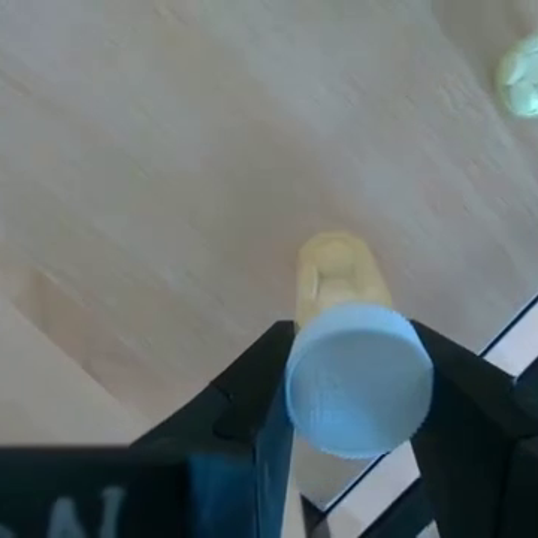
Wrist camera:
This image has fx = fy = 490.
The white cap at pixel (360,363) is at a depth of 8 centimeters.
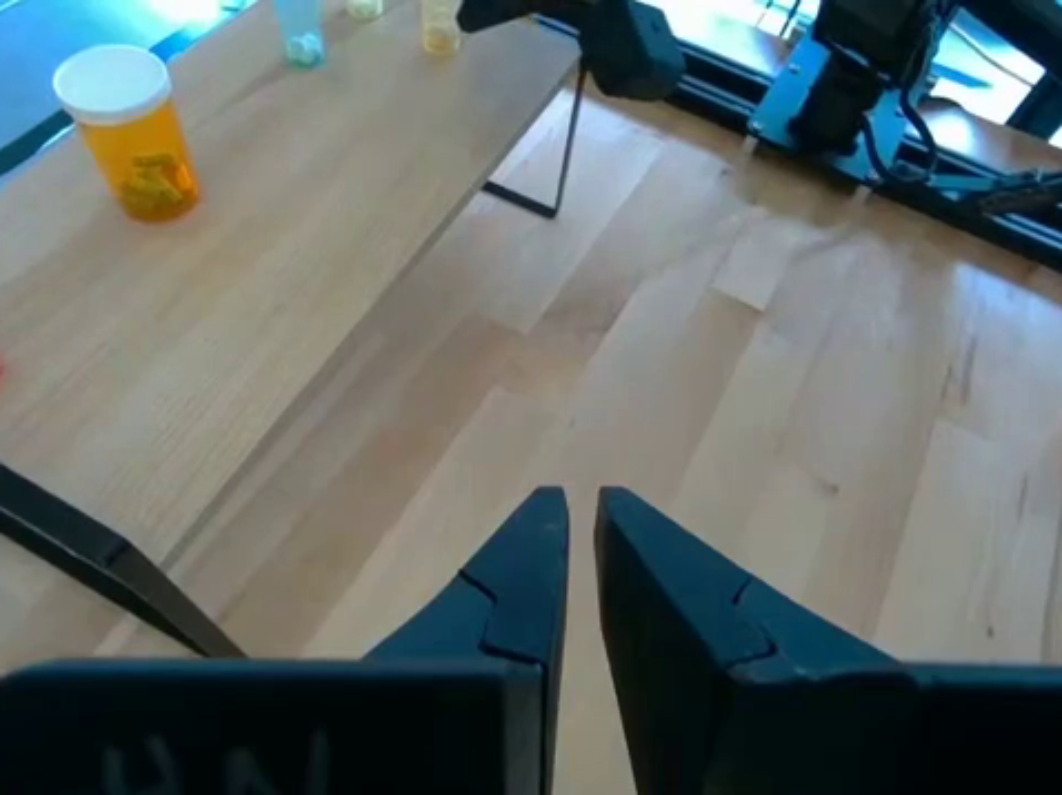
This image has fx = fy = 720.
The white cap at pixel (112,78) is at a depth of 30 centimeters.
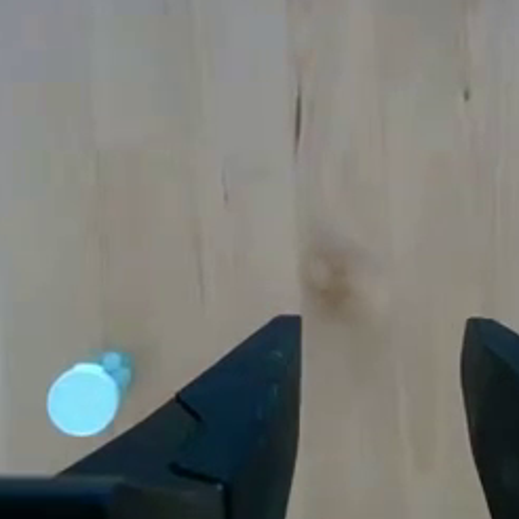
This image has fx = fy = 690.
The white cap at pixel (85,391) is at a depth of 27 centimeters.
